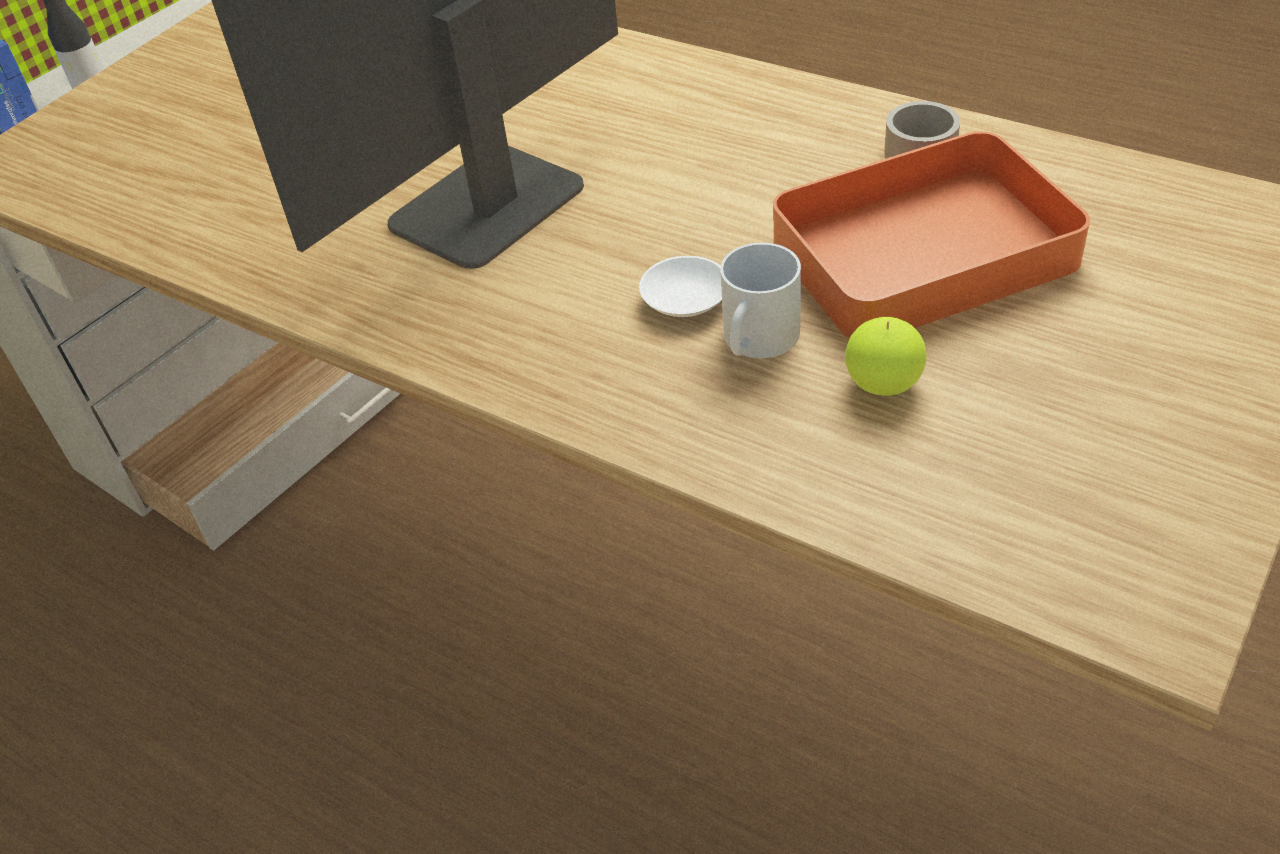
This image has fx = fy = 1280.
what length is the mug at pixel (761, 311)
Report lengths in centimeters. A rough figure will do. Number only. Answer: 13
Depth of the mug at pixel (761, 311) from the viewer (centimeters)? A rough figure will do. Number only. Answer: 136
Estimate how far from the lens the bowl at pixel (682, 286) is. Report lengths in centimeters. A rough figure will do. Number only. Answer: 150
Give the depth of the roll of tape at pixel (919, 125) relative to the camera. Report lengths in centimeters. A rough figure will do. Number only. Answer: 167
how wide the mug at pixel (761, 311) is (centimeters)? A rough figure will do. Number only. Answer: 8
